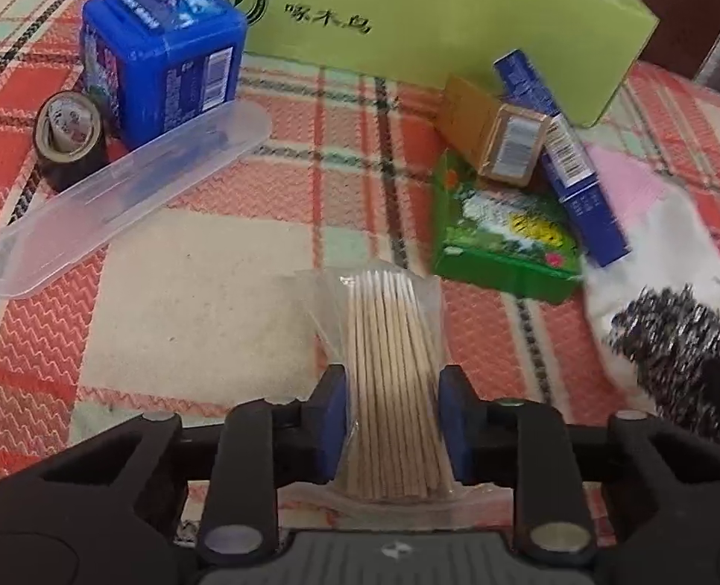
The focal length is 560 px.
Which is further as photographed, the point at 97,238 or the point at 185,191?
the point at 185,191

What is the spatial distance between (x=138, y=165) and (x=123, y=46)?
0.159 ft

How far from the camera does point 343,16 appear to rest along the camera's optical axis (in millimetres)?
259

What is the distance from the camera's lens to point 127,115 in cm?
20.3

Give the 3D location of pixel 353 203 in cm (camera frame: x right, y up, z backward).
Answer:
(-0.3, 3.7, -23.0)

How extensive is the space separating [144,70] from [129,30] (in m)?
0.019

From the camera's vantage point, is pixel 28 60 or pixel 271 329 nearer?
pixel 271 329

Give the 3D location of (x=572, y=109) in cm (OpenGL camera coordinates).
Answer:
(13.0, 11.1, -30.8)

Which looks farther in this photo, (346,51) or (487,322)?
(346,51)

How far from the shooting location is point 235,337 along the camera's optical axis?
18.0cm

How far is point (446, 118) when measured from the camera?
25.8 cm

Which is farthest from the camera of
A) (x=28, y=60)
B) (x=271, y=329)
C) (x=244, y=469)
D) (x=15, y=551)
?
(x=28, y=60)

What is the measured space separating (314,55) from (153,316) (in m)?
0.174

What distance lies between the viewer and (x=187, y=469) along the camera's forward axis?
9.3cm

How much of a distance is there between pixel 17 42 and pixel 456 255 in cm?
25.7

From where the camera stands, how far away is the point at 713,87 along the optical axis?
482mm

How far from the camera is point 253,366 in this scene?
176mm

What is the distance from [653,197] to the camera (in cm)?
25.2

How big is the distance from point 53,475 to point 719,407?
0.182 meters

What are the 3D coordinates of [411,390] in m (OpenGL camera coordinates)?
(0.014, -0.026, -0.147)

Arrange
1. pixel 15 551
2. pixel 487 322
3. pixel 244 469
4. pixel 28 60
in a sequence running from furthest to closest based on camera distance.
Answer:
1. pixel 28 60
2. pixel 487 322
3. pixel 244 469
4. pixel 15 551

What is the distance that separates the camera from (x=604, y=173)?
0.259m

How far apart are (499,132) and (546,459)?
0.156 metres
